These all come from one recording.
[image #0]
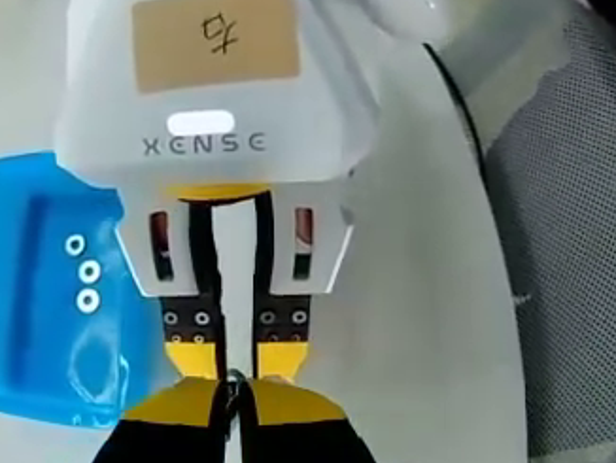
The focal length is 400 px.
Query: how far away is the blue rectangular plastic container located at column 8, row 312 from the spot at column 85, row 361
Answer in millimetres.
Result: 70
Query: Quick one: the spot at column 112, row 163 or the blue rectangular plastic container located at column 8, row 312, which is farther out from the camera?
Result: blue rectangular plastic container located at column 8, row 312
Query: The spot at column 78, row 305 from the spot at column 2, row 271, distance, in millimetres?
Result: 63
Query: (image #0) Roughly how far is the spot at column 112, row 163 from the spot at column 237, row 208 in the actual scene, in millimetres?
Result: 215
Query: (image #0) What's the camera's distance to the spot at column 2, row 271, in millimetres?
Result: 216
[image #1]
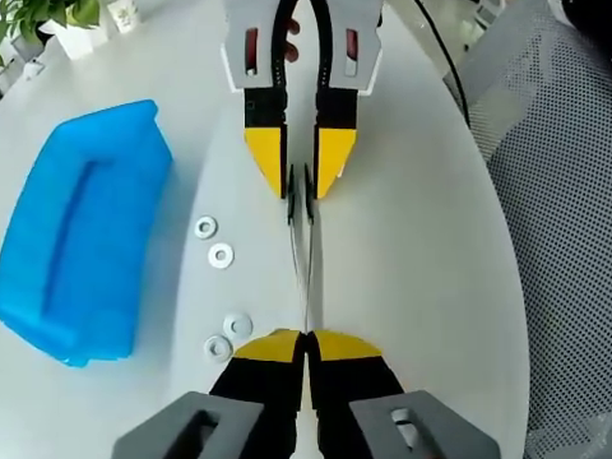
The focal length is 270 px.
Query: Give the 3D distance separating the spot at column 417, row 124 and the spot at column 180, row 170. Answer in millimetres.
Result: 195
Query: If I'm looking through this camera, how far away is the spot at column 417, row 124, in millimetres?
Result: 201
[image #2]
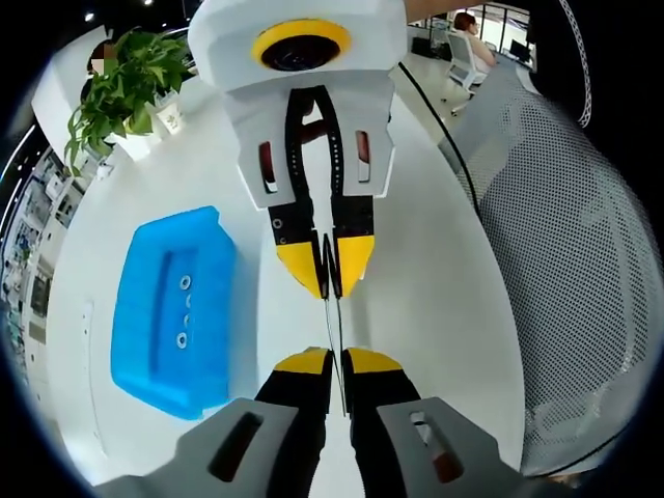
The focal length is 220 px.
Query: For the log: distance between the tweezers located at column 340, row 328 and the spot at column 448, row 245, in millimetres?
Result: 122
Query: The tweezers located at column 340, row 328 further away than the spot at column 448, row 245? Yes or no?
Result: No.
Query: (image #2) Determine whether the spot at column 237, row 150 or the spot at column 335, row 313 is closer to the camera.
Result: spot at column 335, row 313
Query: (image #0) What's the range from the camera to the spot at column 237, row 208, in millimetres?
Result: 272
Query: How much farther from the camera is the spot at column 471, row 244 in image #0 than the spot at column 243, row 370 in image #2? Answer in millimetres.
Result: 132
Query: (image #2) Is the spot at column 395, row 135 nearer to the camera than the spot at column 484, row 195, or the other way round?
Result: spot at column 484, row 195
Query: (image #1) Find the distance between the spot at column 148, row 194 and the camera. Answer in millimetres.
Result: 155
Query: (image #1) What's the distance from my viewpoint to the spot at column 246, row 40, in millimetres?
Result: 111
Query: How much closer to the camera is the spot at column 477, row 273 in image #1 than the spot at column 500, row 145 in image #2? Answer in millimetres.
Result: 47
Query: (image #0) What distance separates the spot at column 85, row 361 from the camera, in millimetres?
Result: 219
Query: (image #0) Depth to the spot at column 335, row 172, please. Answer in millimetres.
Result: 67
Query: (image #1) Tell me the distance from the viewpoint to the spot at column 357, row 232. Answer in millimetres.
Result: 161
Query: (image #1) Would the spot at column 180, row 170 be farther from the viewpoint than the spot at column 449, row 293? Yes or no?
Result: Yes.
